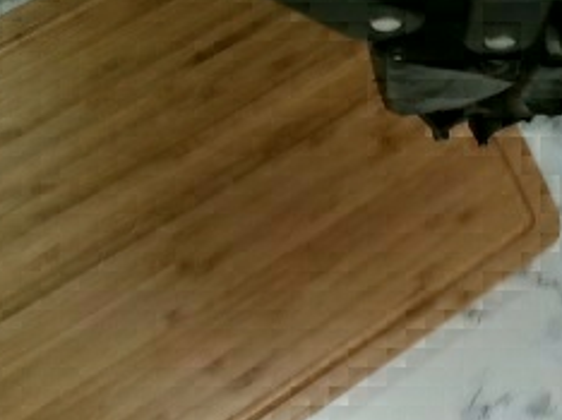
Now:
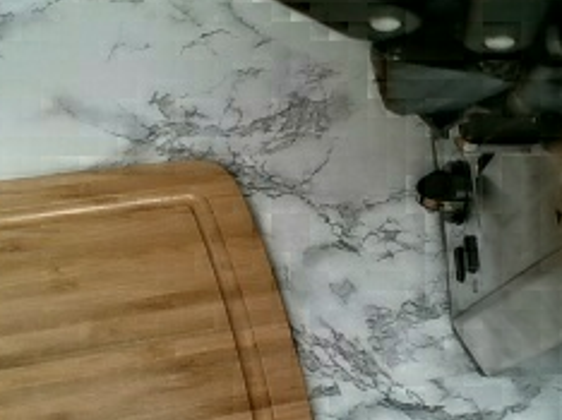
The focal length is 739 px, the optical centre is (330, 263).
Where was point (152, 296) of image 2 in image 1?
out of view
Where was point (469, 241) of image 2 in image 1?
out of view
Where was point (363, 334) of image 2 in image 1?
out of view
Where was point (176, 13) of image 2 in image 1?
out of view
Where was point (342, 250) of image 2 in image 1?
out of view
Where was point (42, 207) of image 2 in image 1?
out of view
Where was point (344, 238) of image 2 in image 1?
out of view
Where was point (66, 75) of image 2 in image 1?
out of view
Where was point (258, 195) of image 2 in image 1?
out of view
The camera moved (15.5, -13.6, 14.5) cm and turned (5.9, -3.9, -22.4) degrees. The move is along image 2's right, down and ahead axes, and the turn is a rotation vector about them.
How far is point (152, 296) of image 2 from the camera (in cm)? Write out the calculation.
Same point in image 1: out of view, so can't triangulate
Estimated depth ≈ 33.6 cm
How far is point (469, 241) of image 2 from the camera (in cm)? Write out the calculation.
Same point in image 1: out of view, so can't triangulate
Estimated depth ≈ 31.6 cm
